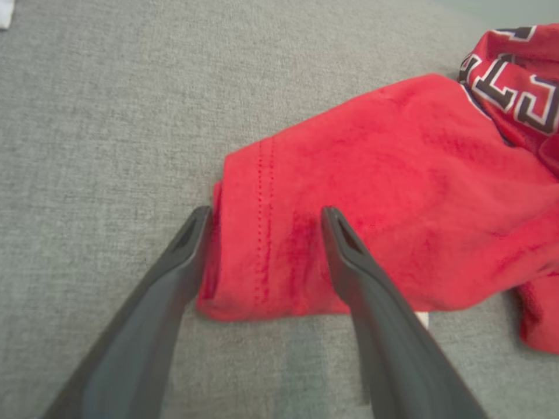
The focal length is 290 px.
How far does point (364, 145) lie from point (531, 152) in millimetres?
105

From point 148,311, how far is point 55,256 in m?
0.04

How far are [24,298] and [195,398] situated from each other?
59 millimetres

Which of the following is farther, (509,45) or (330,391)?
(509,45)

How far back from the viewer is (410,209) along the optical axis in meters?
0.13

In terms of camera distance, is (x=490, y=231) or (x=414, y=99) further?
(x=414, y=99)

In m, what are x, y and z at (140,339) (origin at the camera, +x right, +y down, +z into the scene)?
(-0.031, 0.029, 0.060)

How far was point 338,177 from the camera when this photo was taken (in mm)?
123

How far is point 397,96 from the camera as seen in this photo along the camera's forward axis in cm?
15.3

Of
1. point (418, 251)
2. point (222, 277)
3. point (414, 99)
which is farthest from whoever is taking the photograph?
point (414, 99)

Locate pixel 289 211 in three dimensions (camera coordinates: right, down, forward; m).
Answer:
(0.003, 0.001, 0.106)

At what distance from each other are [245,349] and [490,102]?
19.9cm

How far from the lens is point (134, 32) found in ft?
0.42

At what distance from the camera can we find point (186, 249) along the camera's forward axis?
82 millimetres

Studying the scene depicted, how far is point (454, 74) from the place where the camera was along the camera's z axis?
0.702ft

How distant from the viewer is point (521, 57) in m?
0.18

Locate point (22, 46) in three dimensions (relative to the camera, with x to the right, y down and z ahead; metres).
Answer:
(-0.108, -0.069, 0.105)

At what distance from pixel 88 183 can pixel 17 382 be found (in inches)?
2.41

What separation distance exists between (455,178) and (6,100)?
191 millimetres

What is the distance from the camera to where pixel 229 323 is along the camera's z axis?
94 mm

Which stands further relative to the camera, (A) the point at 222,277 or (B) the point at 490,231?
(B) the point at 490,231

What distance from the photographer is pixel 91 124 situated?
0.10m

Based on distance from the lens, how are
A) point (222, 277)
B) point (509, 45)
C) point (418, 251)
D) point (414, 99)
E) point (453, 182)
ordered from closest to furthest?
point (222, 277) < point (418, 251) < point (453, 182) < point (414, 99) < point (509, 45)
